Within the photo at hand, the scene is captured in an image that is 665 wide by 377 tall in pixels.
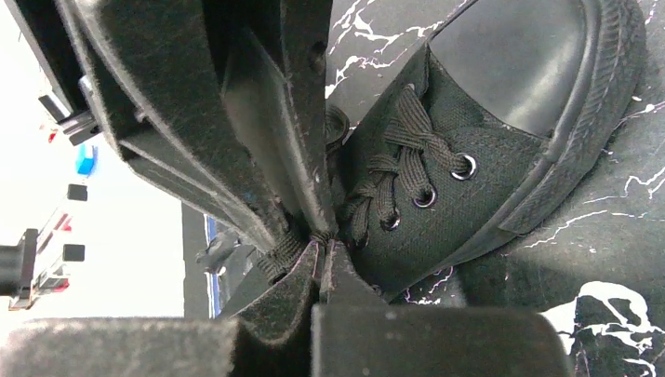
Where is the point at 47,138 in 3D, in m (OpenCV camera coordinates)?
(-0.513, -0.090, 0.743)

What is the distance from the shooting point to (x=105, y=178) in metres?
0.638

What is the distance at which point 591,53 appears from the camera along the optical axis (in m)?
0.116

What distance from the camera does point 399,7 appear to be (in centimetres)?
22.9

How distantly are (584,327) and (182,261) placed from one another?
339mm

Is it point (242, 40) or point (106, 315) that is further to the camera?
point (106, 315)

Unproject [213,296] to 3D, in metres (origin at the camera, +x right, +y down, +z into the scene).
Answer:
(-0.098, 0.089, 0.333)

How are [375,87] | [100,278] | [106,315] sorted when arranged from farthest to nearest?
1. [100,278]
2. [106,315]
3. [375,87]

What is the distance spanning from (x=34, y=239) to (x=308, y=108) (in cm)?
97.5

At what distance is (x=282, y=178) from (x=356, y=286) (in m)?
0.061

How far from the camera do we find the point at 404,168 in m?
0.148

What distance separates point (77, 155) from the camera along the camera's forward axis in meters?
0.735

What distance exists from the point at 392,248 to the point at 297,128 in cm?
5.6

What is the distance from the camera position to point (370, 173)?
16.4 centimetres

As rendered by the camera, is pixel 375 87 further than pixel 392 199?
Yes

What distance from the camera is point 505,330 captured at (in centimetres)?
3.2

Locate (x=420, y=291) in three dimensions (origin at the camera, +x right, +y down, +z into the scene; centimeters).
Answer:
(4.2, 4.9, 18.9)

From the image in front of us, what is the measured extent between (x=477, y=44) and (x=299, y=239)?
0.094 meters

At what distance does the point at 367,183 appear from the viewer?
0.162 meters

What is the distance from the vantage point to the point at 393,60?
225mm

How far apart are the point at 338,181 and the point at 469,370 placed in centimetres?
16.4

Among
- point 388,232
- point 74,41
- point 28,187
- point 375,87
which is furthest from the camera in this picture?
point 28,187

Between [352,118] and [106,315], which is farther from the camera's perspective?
[106,315]
